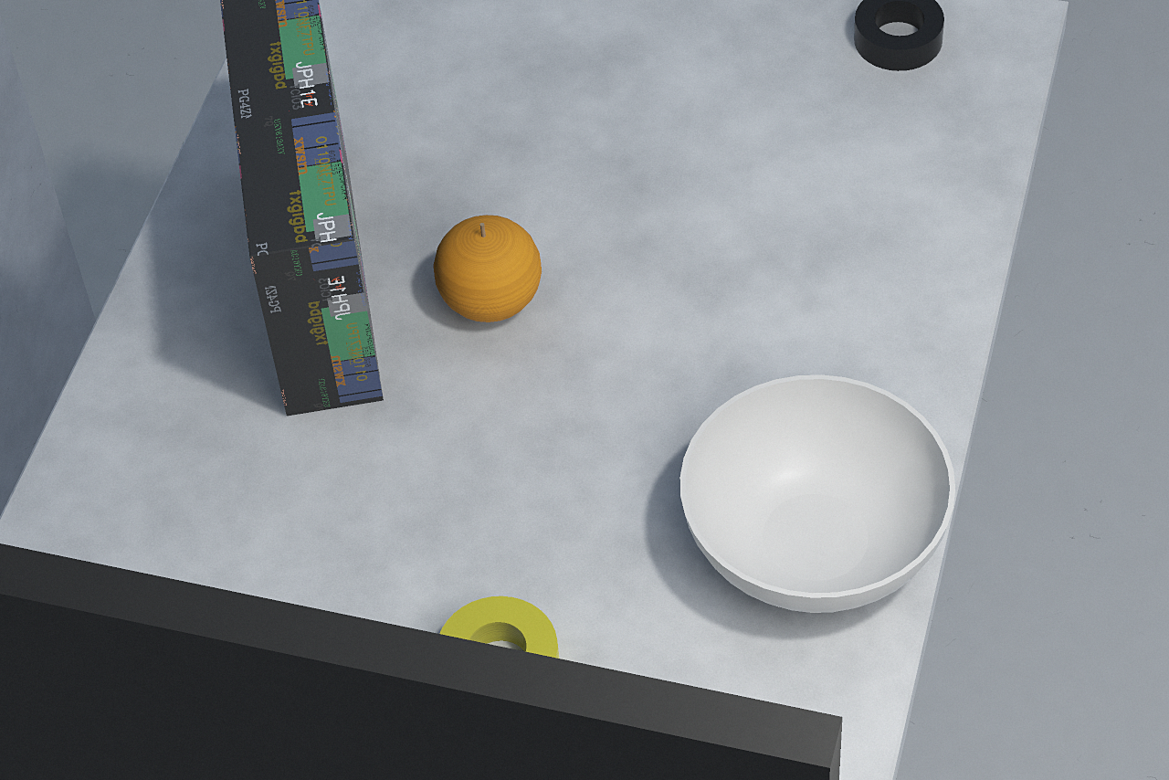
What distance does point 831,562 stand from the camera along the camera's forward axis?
1450 mm

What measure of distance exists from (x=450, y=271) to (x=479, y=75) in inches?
8.40

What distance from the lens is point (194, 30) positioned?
2733 mm

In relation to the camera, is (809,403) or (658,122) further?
(658,122)

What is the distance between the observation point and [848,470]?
148.0cm

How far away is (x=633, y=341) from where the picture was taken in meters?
1.558

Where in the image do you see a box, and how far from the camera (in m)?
[300, 205], 1.443 m

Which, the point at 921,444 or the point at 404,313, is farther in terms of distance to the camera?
the point at 404,313

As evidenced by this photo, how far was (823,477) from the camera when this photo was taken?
1483 millimetres

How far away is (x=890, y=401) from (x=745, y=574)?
142 mm

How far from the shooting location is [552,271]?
159.5 centimetres

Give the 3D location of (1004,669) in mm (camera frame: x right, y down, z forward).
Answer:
(354, 235, 2210)

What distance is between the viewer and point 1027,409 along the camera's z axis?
2.376 metres

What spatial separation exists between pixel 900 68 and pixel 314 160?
0.423 metres

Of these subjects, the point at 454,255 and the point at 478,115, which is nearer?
the point at 454,255

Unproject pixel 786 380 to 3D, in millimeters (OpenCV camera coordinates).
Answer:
(113, -5, 1464)

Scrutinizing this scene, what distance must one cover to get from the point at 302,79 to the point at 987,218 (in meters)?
0.427

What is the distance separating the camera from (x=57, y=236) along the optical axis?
87.27 inches
